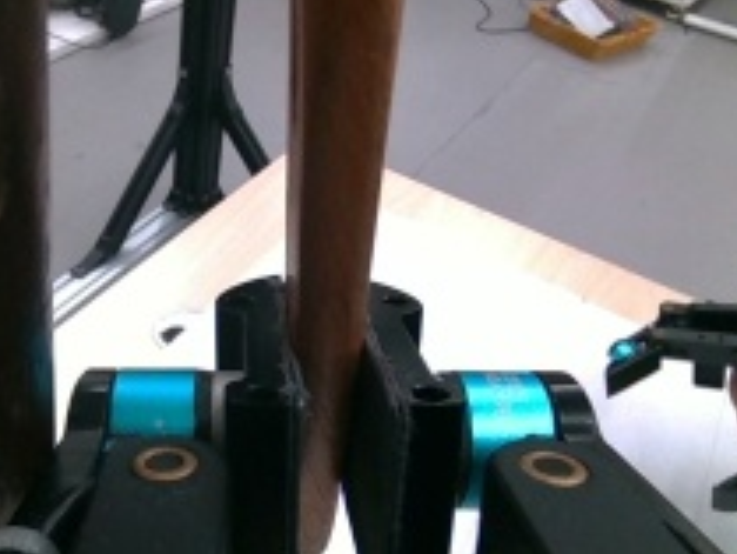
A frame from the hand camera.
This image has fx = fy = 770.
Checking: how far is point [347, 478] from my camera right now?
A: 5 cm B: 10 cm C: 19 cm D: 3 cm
B

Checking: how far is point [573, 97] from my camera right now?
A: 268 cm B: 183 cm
A

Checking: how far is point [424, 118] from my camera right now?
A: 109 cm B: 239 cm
B

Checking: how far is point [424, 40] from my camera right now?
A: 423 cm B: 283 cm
B

